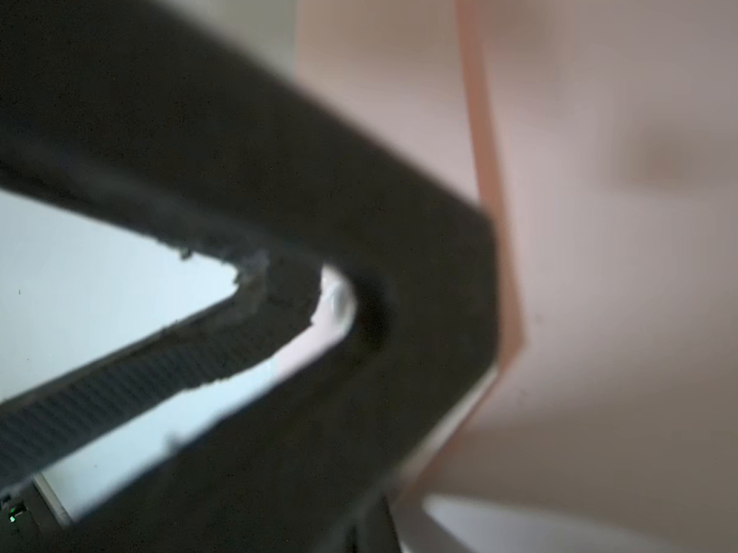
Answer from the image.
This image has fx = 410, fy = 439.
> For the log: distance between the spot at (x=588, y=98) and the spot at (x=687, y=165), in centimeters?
About 1.3cm, straight-line.
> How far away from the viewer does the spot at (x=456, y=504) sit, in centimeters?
I'd estimate 7.9cm.
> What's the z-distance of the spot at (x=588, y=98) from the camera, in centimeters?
Its depth is about 5.2cm.
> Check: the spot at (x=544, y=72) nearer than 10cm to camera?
Yep.
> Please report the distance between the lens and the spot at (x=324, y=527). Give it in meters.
Somewhere near 0.043m.
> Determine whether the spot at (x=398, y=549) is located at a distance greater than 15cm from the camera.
Nope.
